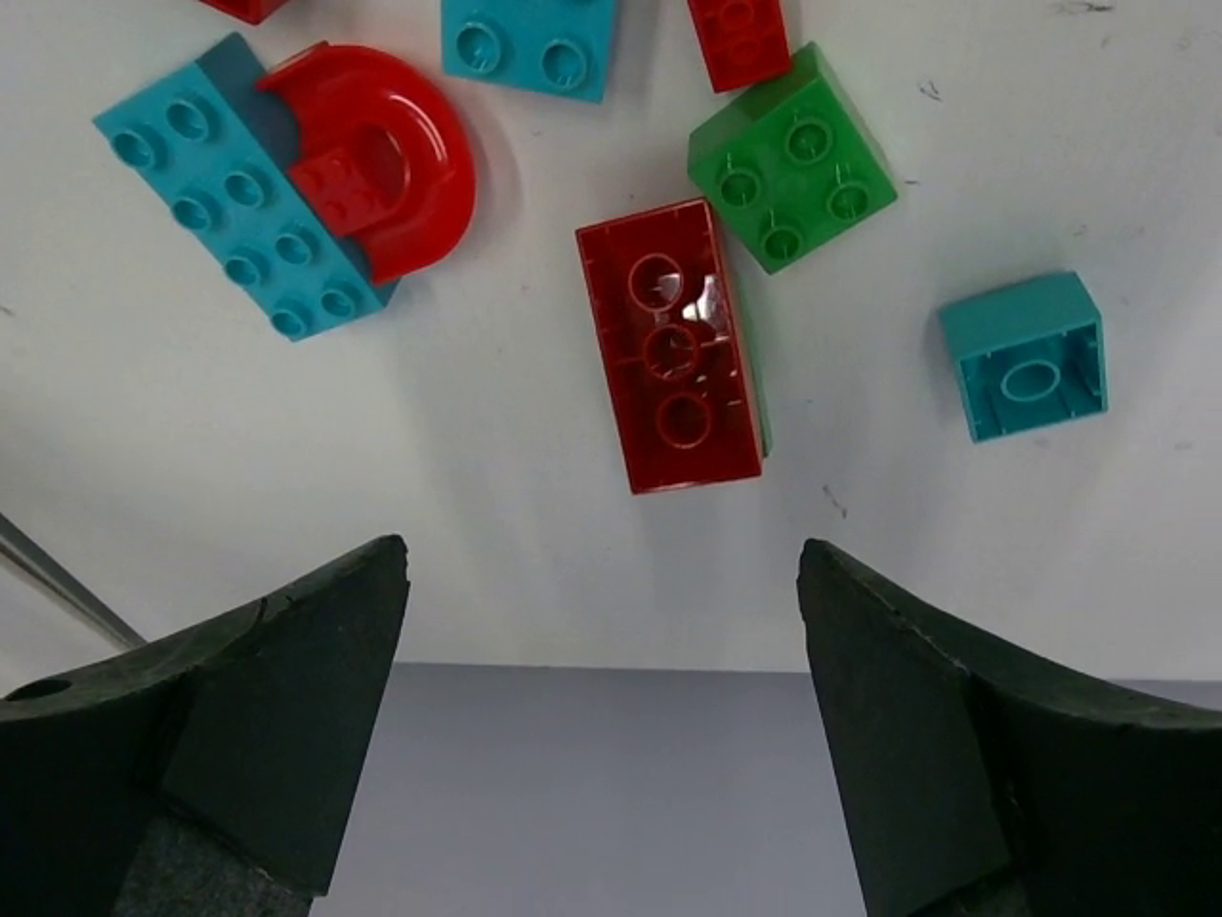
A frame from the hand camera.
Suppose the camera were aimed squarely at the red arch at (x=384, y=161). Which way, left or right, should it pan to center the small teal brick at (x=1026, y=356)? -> Right
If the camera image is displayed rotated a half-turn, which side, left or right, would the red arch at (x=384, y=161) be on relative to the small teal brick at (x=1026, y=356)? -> Right
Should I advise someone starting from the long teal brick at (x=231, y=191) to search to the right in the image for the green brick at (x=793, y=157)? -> Yes
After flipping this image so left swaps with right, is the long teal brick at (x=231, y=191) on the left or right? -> Right
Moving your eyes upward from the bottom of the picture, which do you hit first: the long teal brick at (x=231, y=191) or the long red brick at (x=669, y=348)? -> The long red brick
